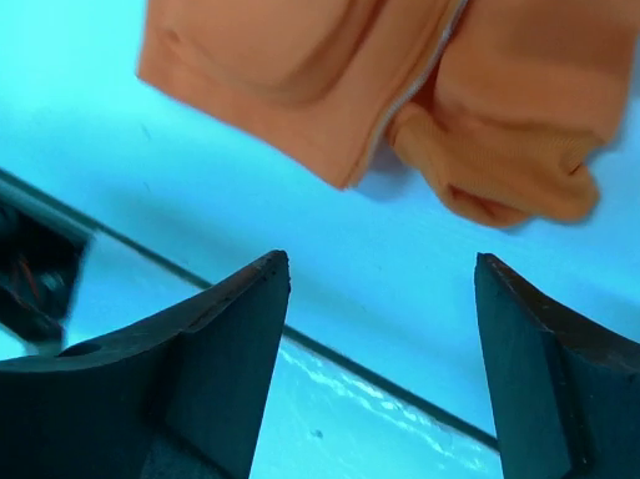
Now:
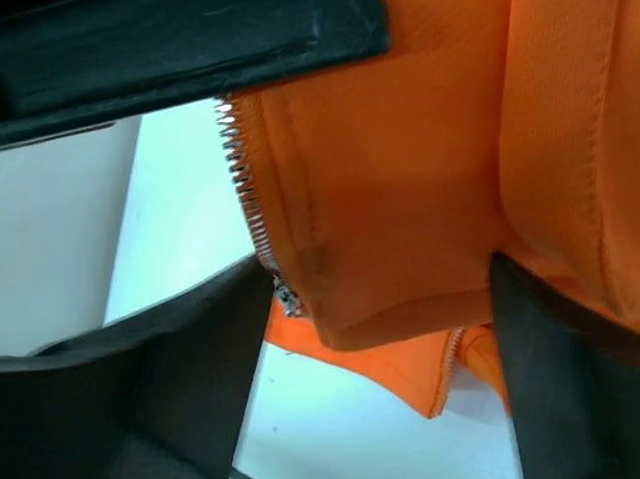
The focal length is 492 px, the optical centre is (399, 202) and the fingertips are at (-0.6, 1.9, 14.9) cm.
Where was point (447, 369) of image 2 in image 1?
[373, 143]
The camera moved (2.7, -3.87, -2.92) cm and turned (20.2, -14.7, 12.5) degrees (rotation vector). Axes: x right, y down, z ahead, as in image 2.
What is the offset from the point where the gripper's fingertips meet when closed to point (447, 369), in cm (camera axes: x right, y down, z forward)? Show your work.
Match in image 1: (373, 143)
Lens distortion: small
With the camera's turn undone = (373, 143) rotated by (-20.2, 14.7, -12.5) degrees = (509, 312)
Shift in x = 509 − 447 = 62 px
Pixels from centre = 509 − 399 = 110 px
Depth = (focal length × move right − pixels from centre × move ahead) ÷ shift = (492 × 2.7 − 110 × (-2.92)) ÷ 62 = (1328.4 − (-321.2)) ÷ 62 = 1649.6 ÷ 62 = 26.6 cm
Right of the camera = (x − centre x) × depth ÷ focal length = (447 − 399) × 26.6 ÷ 492 = 2.6 cm
Down from the camera = (y − centre y) × depth ÷ focal length = (369 − 202) × 26.6 ÷ 492 = 9.0 cm
Offset = (right, down, depth) − fingertips = (2.6, 9.0, 26.6) − (-0.6, 1.9, 14.9) = (3.2, 7.1, 11.7) cm
Between the fingers? no
